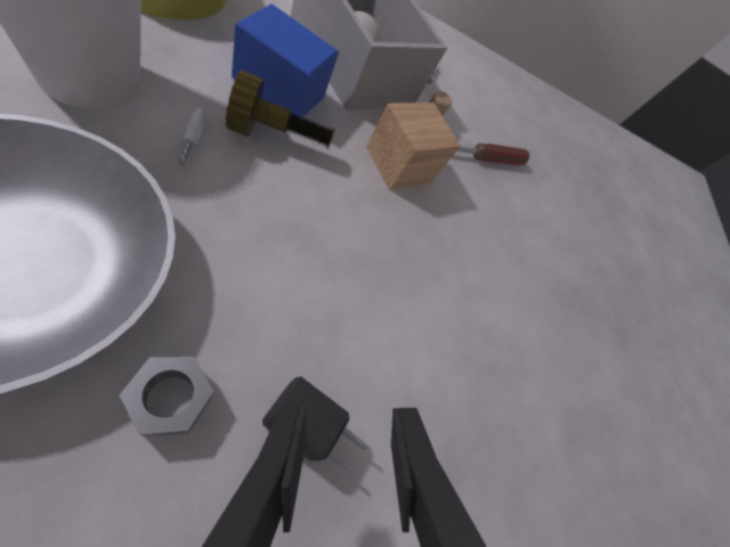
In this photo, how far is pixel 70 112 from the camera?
0.224m

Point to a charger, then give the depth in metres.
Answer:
(318,421), 0.172 metres

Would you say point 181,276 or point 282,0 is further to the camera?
point 282,0

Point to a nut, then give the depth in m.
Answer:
[152, 378], 0.168 m

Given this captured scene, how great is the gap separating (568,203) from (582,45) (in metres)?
0.479

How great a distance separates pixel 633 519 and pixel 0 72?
0.478m

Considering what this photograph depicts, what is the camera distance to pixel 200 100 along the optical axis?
10.35 inches

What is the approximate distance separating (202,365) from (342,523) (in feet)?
0.343

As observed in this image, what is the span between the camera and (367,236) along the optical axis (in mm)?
265

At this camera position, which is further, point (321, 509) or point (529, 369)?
point (529, 369)

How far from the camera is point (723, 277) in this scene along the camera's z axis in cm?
42.3

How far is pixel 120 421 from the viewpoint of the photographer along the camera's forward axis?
0.552ft

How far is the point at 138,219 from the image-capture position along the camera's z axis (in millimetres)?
196

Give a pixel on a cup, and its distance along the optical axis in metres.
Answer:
[79,48], 0.192 metres

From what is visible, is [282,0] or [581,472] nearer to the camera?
[581,472]

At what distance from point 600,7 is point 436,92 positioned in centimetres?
51.8

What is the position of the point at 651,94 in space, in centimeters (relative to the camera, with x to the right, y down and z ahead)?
(54.0, -33.8, 70.4)

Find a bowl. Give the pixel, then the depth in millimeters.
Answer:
(72, 246), 189 millimeters

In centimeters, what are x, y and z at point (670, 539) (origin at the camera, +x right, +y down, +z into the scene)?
(20.1, 17.5, 24.6)

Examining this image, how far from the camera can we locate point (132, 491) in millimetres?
159

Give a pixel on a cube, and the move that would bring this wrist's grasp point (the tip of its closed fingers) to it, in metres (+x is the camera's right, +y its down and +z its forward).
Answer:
[411, 144], offset (0.037, -0.143, 0.124)

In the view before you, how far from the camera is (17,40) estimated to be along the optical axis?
0.623ft

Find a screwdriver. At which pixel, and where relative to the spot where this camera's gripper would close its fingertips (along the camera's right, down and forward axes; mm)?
[497,154], offset (128, -164, 211)
